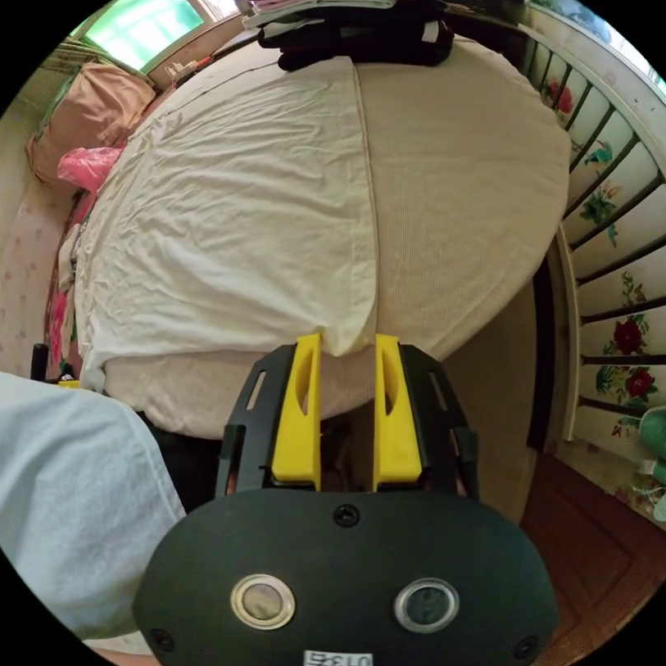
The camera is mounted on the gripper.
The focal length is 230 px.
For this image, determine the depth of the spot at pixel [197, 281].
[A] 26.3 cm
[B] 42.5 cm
A

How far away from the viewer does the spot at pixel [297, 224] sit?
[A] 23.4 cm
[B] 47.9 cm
A

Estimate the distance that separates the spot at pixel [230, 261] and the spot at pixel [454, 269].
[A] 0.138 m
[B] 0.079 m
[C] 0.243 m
C

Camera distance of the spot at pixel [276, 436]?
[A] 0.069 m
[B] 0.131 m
A

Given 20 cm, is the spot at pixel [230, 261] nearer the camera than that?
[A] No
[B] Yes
A

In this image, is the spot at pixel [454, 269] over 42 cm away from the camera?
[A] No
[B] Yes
A

